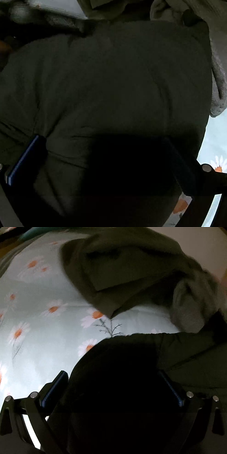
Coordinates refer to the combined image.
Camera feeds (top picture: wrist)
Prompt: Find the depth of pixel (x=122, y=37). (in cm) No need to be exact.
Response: 12

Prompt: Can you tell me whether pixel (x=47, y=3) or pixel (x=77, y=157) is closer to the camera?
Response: pixel (x=77, y=157)

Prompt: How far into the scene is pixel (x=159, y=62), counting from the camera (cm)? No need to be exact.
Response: 11

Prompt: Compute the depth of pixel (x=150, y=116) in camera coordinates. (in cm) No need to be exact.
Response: 10

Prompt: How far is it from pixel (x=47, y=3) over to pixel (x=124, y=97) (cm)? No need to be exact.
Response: 47

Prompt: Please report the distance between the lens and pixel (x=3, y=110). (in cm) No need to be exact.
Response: 11

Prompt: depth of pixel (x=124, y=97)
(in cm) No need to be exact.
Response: 11

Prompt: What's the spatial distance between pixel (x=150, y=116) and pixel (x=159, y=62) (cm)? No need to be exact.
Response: 5

